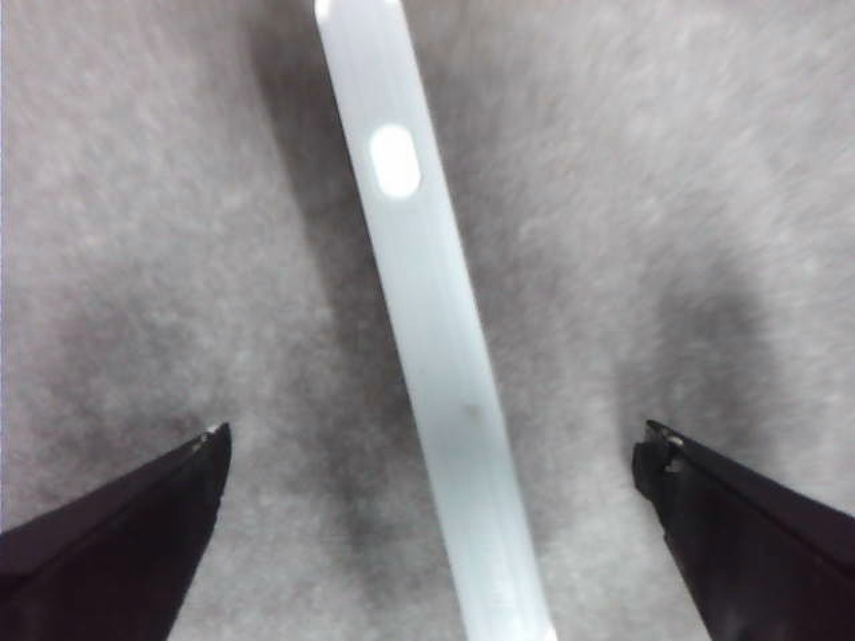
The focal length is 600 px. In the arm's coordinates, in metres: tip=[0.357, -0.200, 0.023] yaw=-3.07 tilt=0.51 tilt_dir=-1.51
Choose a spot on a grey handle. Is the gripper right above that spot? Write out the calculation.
Grey handle: at (434, 335)
Where the gripper would land: (437, 443)
Gap right in the picture ≈ 0.000 m
Gap up in the picture ≈ 0.023 m
Picture right, in the arm's axes = (cos(yaw), sin(yaw)) = (cos(-3.07), sin(-3.07)) = (-0.997, -0.072)
Picture up, in the arm's axes = (-sin(yaw), cos(yaw)) = (0.072, -0.997)
Move = gap right × picture right + gap up × picture up = 0.000 × (-0.997, -0.072) + 0.023 × (0.072, -0.997) = (0.002, -0.023) m
Goal = tip + move = (0.357, -0.200) + (0.002, -0.023) = (0.359, -0.223) m
Distance to move = √(0.002² + (-0.023)²) = 0.023 m
Lined up (within 0.02 m)? 0.023 ≥ 0.02, so no
